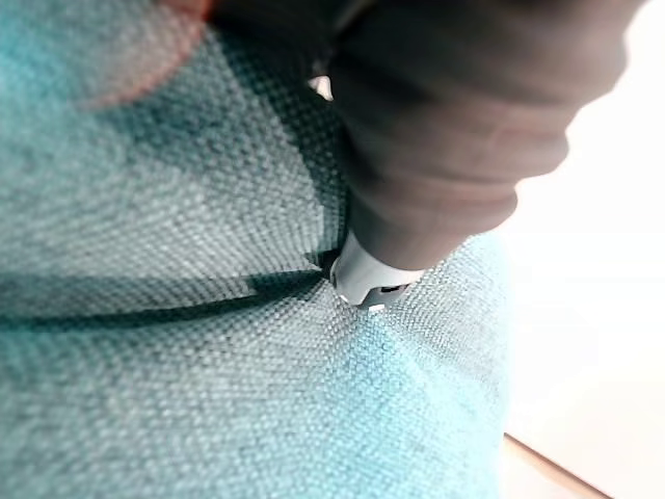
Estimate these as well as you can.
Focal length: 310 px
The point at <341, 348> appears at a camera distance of 96 mm.
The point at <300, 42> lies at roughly 60 mm from the camera.
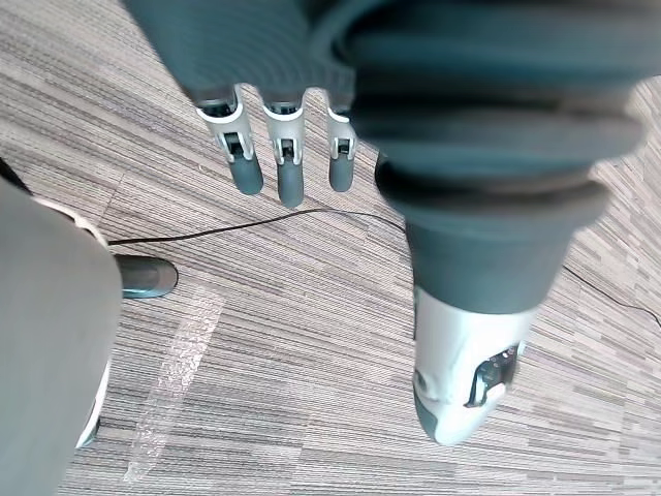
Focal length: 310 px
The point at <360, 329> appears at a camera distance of 716 mm.
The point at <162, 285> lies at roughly 505 mm from the camera.
